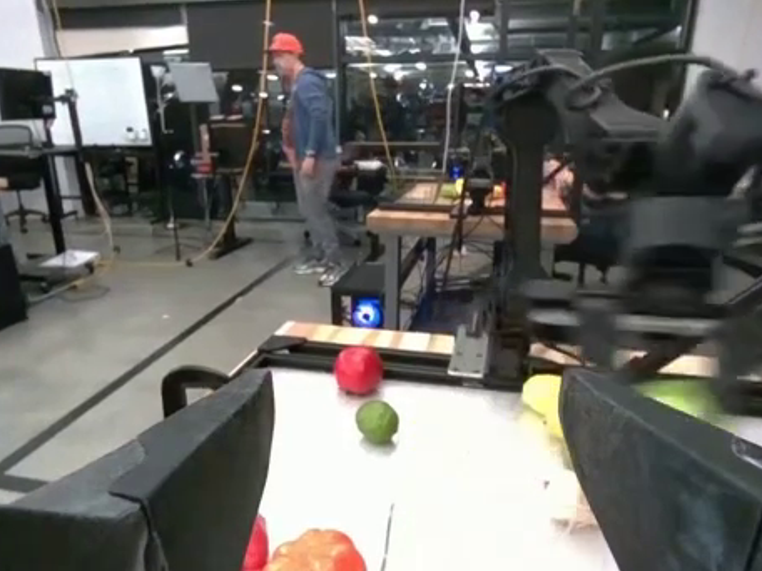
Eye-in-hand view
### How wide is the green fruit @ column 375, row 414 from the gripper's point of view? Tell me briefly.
About 4.9 cm.

